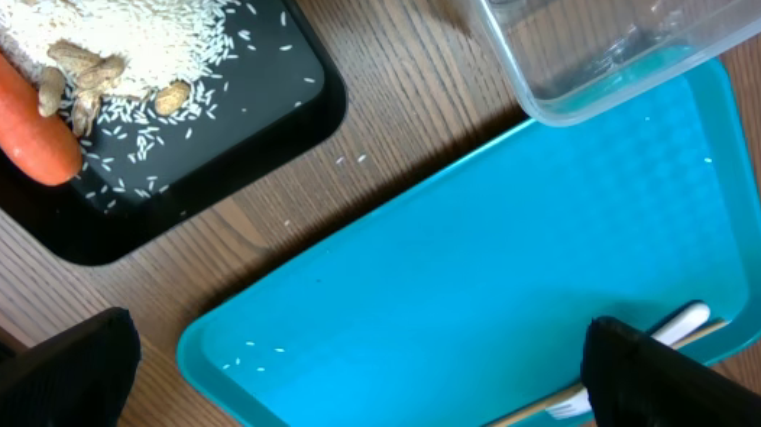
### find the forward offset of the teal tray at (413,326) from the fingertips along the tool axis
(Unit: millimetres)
Looks like 202 millimetres.

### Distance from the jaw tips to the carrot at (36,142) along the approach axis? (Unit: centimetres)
Looks like 15.0 centimetres.

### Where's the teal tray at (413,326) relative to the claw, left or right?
My answer: right.

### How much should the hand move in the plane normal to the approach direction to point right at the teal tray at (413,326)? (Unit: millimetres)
Go 40 millimetres right and 199 millimetres down.

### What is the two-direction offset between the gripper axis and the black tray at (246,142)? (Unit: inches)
Move 2.7 inches left and 1.5 inches down.

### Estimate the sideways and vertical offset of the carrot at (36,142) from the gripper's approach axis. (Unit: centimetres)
Move 16.7 centimetres left and 2.2 centimetres down.

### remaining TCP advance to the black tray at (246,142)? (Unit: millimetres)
Close to 189 millimetres.

